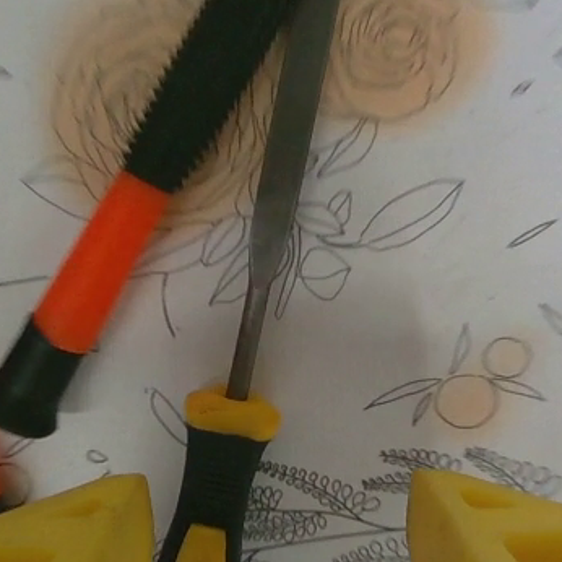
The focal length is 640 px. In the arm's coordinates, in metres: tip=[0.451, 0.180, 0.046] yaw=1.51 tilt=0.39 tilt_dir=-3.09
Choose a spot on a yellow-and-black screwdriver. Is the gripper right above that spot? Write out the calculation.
Yellow-and-black screwdriver: at (211, 523)
Where the gripper would land: (285, 443)
Error right in the image ≈ -0.012 m
Error up in the image ≈ -0.011 m
Image right, in the arm's axes = (cos(yaw), sin(yaw)) = (cos(1.51), sin(1.51)) = (0.061, 0.998)
Image up, in the arm's axes = (-sin(yaw), cos(yaw)) = (-0.998, 0.061)
Move = error right · image right + error up · image up = -0.012 · (0.061, 0.998) + (-0.011) · (-0.998, 0.061) = (0.010, -0.013) m
New position = tip + move = (0.451, 0.180) + (0.010, -0.013) = (0.461, 0.167) m
Distance to move = √(0.010² + (-0.013)²) = 0.016 m
Lined up (within 0.02 m)? 0.016 < 0.02, so yes
